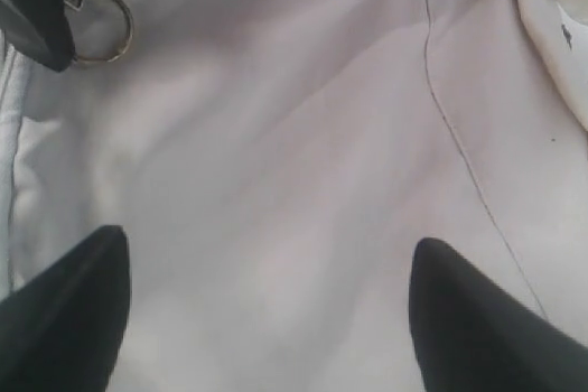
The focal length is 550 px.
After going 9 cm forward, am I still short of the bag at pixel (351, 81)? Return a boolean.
True
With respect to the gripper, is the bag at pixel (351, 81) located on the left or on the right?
Right.
